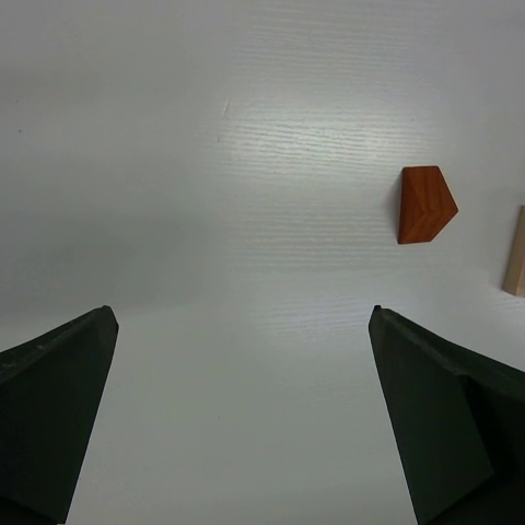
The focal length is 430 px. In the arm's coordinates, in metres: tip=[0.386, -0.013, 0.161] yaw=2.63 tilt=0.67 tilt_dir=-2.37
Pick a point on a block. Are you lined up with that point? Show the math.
Block: pixel (429, 207)
Going straight down, the gripper lands at: (201, 239)
Gap right in the picture ≈ 0.156 m
Gap up in the picture ≈ 0.020 m
Picture right, in the arm's axes = (cos(yaw), sin(yaw)) = (cos(2.63), sin(2.63)) = (-0.872, 0.490)
Picture up, in the arm's axes = (-sin(yaw), cos(yaw)) = (-0.490, -0.872)
Move = gap right × picture right + gap up × picture up = 0.156 × (-0.872, 0.490) + 0.020 × (-0.490, -0.872) = (-0.146, 0.059) m
Target = tip + move = (0.386, -0.013) + (-0.146, 0.059) = (0.240, 0.046) m
Length of the move = √((-0.146)² + 0.059²) = 0.157 m
Lined up (within 0.02 m)? 0.157 ≥ 0.02, so no
